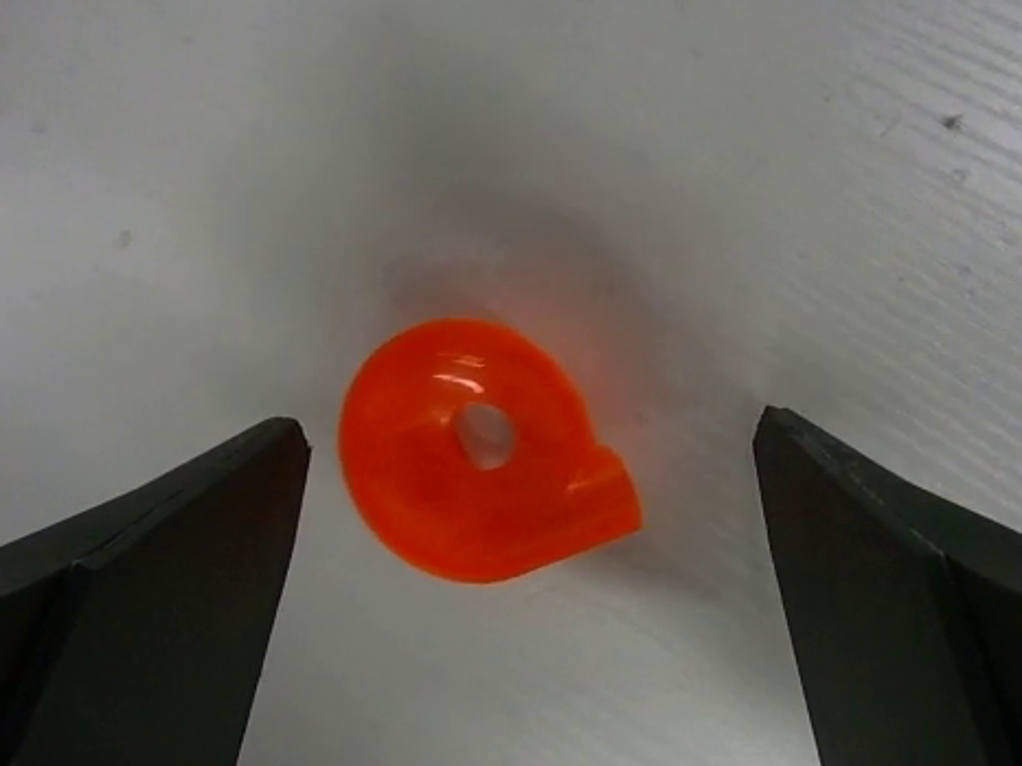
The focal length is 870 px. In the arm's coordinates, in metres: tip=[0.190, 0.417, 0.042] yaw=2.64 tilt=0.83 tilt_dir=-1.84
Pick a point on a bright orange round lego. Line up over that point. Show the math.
Bright orange round lego: pixel (463, 521)
Spot straight below the gripper: (528, 432)
Error right in the picture ≈ -0.013 m
Error up in the picture ≈ -0.018 m
Picture right, in the arm's axes = (cos(yaw), sin(yaw)) = (cos(2.64), sin(2.64)) = (-0.877, 0.481)
Picture up, in the arm's axes = (-sin(yaw), cos(yaw)) = (-0.481, -0.877)
Move = error right · picture right + error up · picture up = -0.013 · (-0.877, 0.481) + (-0.018) · (-0.481, -0.877) = (0.020, 0.010) m
Target = tip + move = (0.190, 0.417) + (0.020, 0.010) = (0.210, 0.427) m
Length of the move = √(0.020² + 0.010²) = 0.022 m
Lined up to begin with (within 0.02 m)? 0.022 ≥ 0.02, so no
